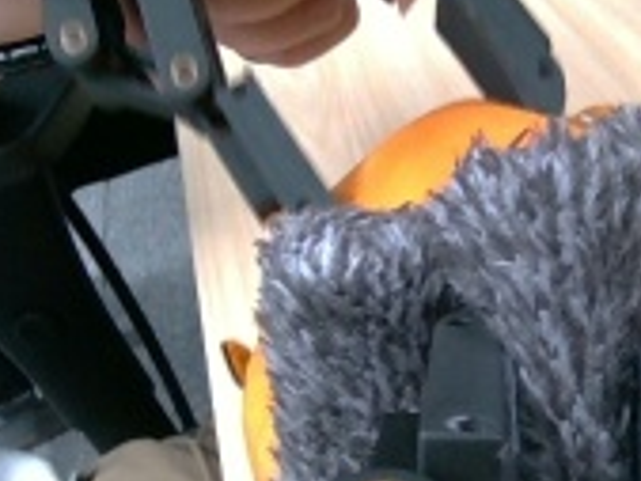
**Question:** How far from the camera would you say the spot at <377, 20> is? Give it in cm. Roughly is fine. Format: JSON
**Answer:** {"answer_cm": 43}

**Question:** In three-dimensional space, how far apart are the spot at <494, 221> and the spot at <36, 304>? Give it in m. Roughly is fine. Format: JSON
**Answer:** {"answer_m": 0.45}

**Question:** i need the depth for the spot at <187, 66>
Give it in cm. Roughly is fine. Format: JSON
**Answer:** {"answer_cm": 17}

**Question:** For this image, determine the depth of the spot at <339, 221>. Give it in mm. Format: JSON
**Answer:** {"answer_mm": 95}

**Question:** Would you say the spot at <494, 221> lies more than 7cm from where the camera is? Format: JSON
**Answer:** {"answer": true}

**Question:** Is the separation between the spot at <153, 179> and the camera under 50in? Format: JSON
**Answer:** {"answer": false}

